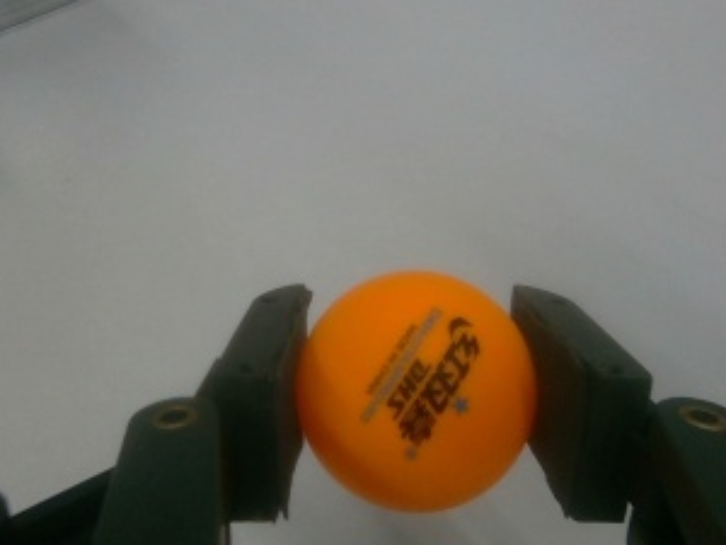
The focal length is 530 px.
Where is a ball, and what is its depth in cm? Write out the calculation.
Pixel: (415, 376)
Edge pixels: (416, 272), (416, 509)
Size in pixels = 509 − 272 = 237 px
Physical size ≈ 3.6 cm
Depth = focal length × physical size / size in pixels = 530 × 3.6 / 237 = 8.1 cm
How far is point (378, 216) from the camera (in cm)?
20.4
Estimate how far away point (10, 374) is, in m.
0.175
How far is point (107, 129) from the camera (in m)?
0.243
